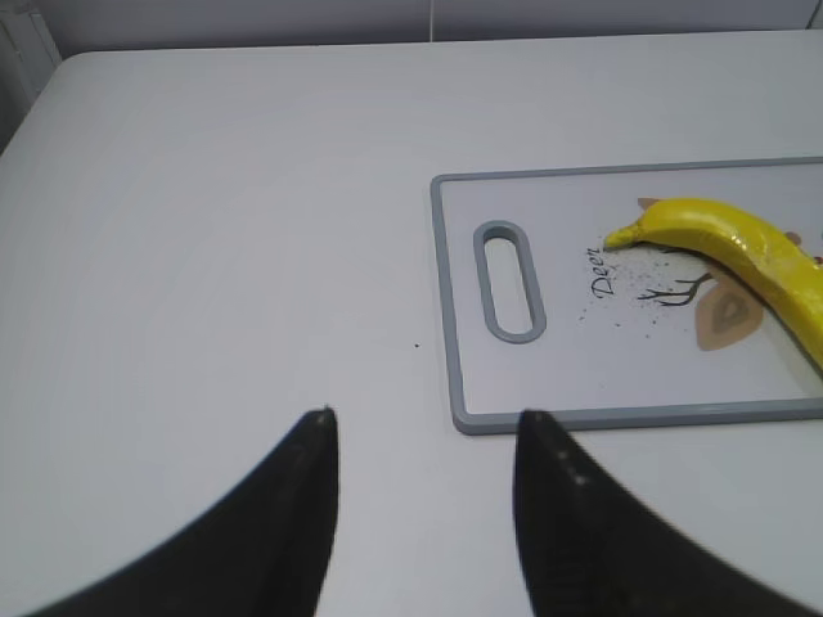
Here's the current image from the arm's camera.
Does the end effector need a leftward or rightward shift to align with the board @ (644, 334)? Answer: Right.
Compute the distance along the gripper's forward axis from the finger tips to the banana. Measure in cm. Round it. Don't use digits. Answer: Thirty-three centimetres.
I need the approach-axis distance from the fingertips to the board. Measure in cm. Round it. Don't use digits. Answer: Twenty-eight centimetres.
